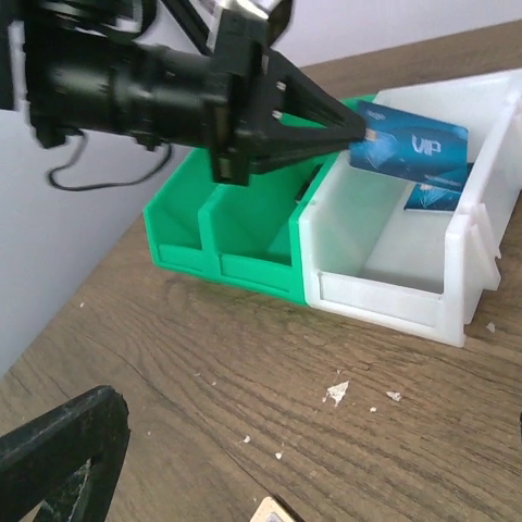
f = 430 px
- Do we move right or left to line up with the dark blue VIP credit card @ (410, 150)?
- Confirmed: right.
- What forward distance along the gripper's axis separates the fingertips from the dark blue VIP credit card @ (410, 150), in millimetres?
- Roughly 222 mm.
